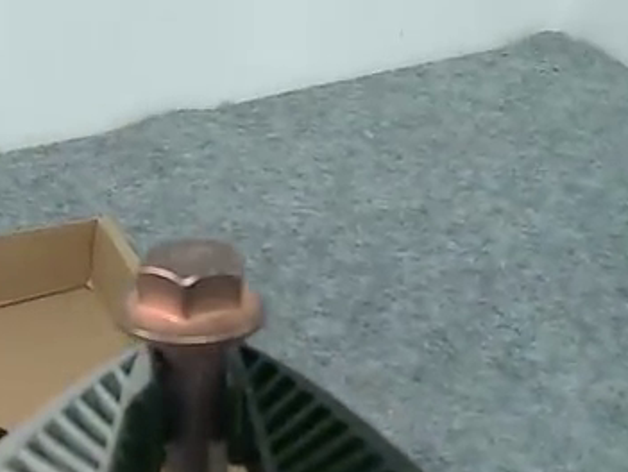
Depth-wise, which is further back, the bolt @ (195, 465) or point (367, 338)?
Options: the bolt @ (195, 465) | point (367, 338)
point (367, 338)
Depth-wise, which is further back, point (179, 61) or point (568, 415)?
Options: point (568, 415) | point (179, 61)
point (179, 61)
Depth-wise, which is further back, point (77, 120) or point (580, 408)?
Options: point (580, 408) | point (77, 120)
point (77, 120)
